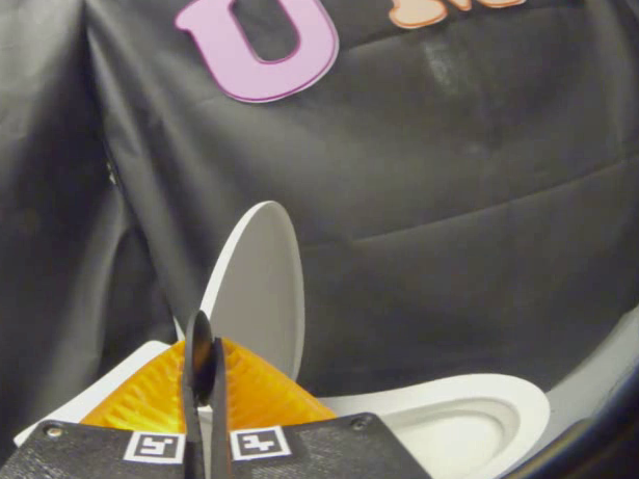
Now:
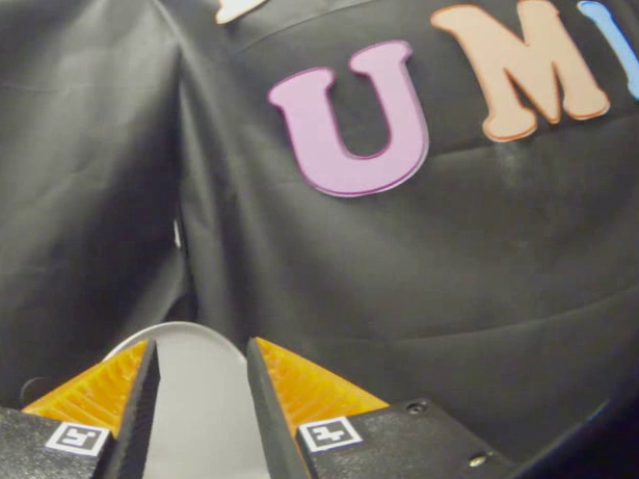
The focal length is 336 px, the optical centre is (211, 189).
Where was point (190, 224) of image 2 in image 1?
[120, 158]
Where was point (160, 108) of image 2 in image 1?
[71, 55]
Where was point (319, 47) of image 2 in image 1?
out of view
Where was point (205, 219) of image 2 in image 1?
[133, 150]
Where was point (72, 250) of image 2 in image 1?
[6, 203]
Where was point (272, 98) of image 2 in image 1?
[179, 23]
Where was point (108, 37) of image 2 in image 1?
[11, 2]
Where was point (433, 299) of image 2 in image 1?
[383, 192]
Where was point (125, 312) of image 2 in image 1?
[77, 256]
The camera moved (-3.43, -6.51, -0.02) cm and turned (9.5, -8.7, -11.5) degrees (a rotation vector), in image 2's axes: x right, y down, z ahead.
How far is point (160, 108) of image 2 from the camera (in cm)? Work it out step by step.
Same point in image 1: (71, 55)
Lens distortion: too large to triangulate
Depth by eye: about 71.3 cm
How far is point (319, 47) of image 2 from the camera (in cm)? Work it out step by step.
Same point in image 1: out of view, so can't triangulate
Depth by eye: about 64.3 cm
